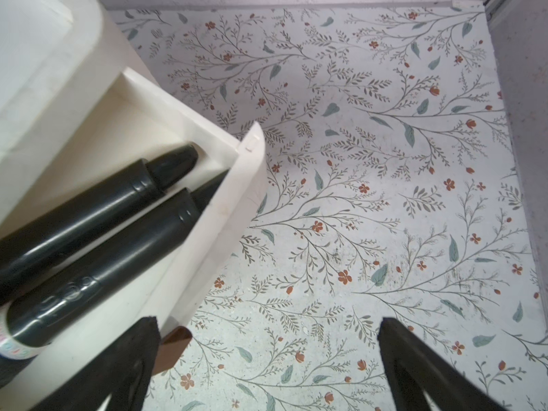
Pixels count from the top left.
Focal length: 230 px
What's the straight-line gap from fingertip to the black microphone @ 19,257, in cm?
17.8 cm

